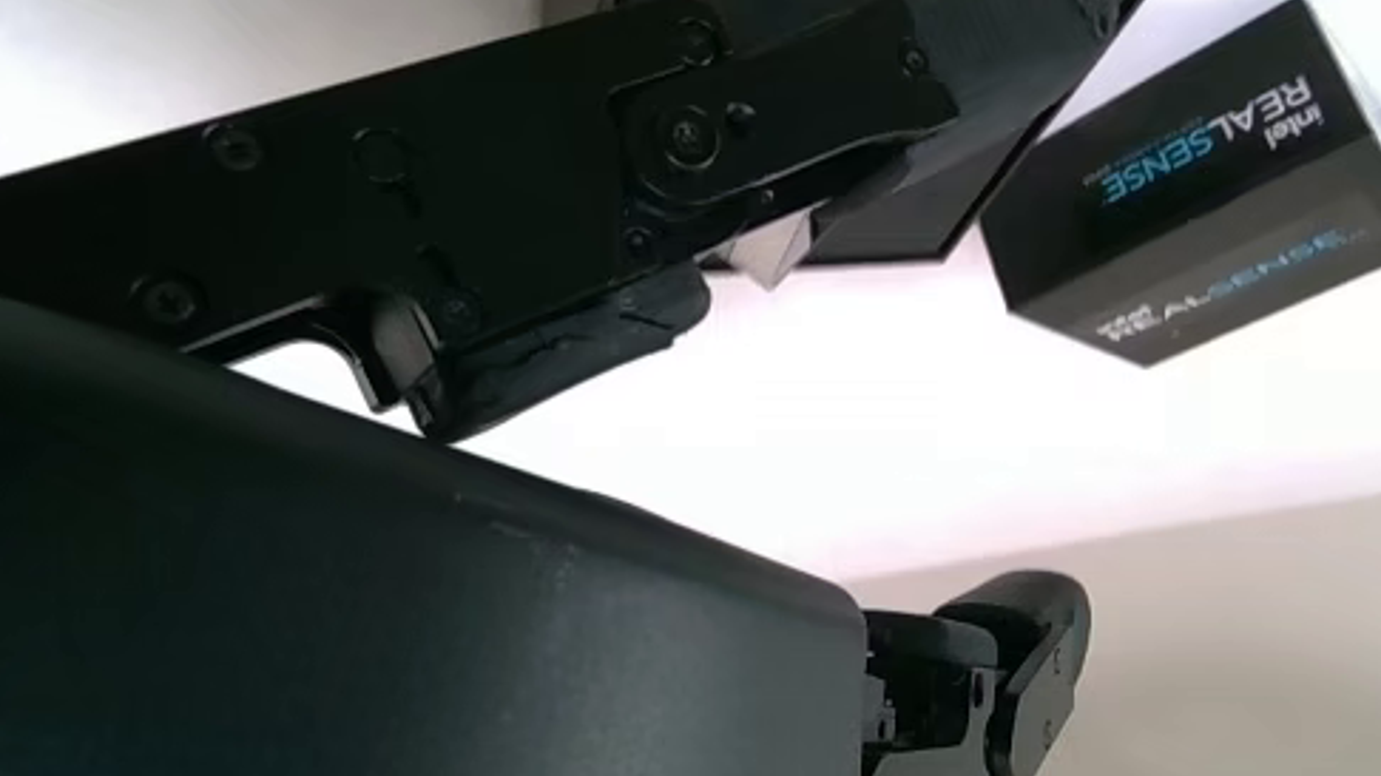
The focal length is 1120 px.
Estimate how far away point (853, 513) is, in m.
0.605
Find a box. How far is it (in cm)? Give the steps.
Location: (1231, 189)
Endpoints: (1018, 313), (1368, 119)
Apparent size = sqrt((1368 - 1018)**2 + (313 - 119)**2) = 400 px
Physical size ~ 9.0 cm
Depth = focal length * physical size / apparent size = 1120 * 9.0 / 400 = 25.2 cm
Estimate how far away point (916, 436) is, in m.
0.498
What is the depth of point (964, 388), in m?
0.451
